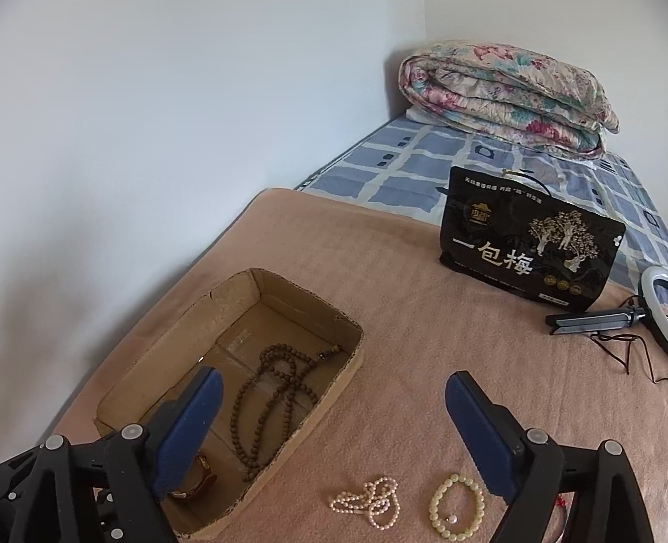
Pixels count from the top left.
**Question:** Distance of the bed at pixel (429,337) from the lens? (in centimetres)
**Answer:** 33.8

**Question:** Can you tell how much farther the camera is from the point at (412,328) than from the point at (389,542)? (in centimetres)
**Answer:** 16.7

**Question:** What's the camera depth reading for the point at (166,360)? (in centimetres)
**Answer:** 29.2

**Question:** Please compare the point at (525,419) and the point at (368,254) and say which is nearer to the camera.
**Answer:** point at (525,419)

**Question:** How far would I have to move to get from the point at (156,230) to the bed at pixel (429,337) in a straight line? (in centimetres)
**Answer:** 40.2

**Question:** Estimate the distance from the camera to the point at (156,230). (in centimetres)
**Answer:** 39.8

